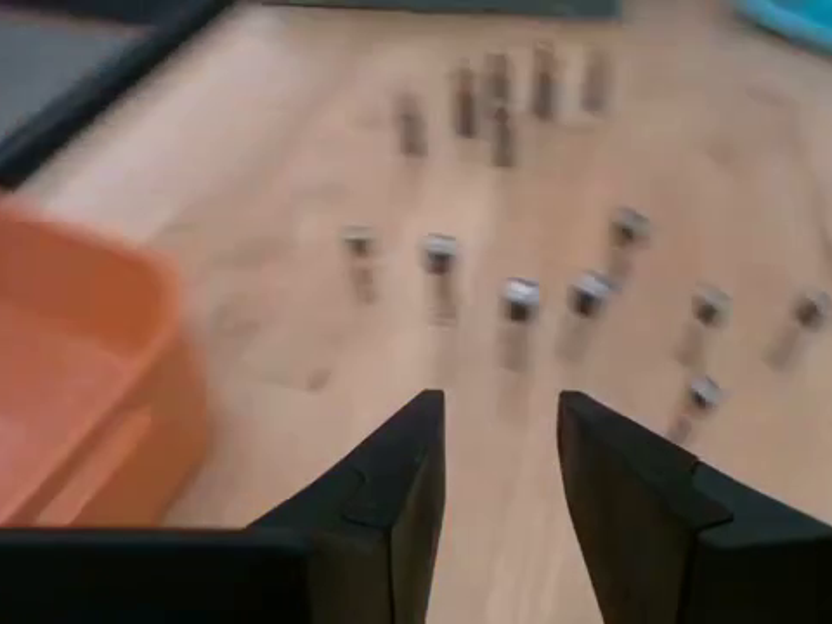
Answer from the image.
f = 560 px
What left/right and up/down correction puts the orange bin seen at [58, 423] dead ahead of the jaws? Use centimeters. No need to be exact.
The offset is 19 cm to the left and 7 cm down.
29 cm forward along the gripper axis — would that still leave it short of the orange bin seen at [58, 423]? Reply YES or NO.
NO.
